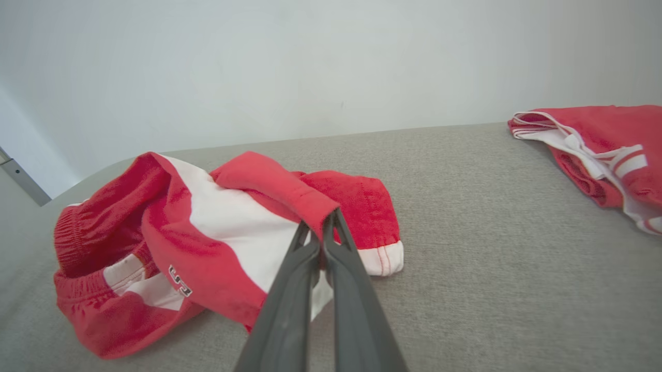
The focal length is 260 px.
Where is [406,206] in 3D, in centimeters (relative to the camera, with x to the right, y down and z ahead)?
(6.8, 0.0, 23.1)

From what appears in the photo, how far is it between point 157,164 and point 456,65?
1.693 feet

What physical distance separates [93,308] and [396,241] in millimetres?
216

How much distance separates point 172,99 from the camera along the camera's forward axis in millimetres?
657

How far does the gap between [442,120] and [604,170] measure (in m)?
0.371

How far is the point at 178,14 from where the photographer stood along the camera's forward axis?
0.530 m

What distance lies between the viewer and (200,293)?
0.477ft

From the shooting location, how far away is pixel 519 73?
0.453m

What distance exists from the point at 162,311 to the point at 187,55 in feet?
2.043

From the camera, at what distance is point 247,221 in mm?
141

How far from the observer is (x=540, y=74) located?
17.52 inches

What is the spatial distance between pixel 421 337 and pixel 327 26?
1.787 feet

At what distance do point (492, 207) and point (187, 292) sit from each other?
0.236m

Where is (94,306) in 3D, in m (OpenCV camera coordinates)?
(-0.165, 0.070, 0.170)

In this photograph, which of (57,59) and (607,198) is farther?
(57,59)

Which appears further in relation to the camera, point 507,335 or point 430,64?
point 430,64

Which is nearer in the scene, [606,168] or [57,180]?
[606,168]

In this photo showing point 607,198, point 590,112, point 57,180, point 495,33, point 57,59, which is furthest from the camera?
point 57,180

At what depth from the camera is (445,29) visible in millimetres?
443

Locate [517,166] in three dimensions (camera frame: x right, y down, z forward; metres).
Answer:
(0.187, -0.040, 0.250)

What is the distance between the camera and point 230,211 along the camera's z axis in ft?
0.484

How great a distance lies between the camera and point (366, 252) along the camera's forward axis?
0.579 feet

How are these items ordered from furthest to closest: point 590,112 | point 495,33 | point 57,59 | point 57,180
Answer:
point 57,180
point 57,59
point 495,33
point 590,112
